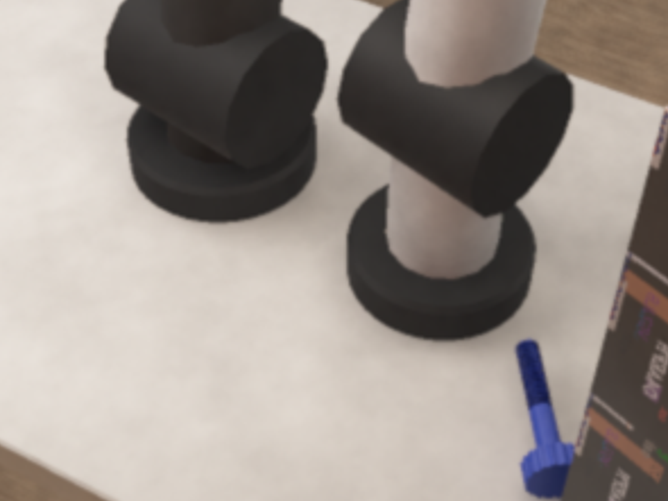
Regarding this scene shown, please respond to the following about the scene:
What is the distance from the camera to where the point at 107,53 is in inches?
31.54

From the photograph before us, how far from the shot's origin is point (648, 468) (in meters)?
0.573

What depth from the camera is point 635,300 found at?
515 millimetres

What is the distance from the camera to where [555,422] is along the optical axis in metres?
0.696

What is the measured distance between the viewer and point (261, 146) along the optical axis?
802 mm

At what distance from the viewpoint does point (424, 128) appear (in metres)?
0.654

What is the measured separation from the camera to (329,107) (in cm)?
92.3

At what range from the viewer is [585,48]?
241.5 centimetres
